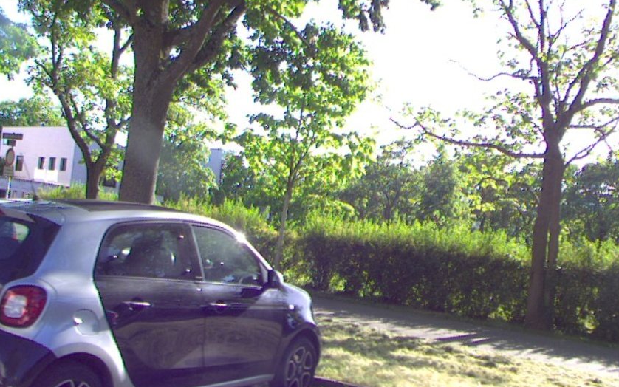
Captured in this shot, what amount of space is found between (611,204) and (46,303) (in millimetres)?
48124

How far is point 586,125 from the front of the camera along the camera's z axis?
57.5ft

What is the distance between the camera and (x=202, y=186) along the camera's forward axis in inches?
2691

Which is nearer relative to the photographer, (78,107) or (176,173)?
(78,107)

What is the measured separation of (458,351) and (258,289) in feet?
17.8

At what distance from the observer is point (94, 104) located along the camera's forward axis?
70.3ft

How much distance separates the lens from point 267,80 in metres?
17.1

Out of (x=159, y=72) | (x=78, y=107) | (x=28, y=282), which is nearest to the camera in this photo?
(x=28, y=282)

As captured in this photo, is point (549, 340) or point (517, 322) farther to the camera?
point (517, 322)

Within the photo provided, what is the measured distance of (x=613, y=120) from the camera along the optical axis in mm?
17073

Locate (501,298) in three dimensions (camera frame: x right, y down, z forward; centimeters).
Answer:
(431, 227, 1615)

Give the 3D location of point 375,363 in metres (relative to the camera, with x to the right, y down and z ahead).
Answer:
(0.74, 1.83, 8.00)

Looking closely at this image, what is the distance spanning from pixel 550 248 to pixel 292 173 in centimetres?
715

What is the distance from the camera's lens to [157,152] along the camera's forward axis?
39.7 feet

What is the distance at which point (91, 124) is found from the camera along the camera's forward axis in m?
22.0

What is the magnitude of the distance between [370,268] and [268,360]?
481 inches

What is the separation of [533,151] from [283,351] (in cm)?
1038

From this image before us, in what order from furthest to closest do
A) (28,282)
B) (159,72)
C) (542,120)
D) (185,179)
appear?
1. (185,179)
2. (542,120)
3. (159,72)
4. (28,282)

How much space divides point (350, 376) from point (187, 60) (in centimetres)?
637

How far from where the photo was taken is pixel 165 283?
5.05 metres

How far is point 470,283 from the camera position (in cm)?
1638

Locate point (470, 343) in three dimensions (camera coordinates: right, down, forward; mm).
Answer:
(2748, 2467, 12274)

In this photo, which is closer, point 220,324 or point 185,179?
point 220,324
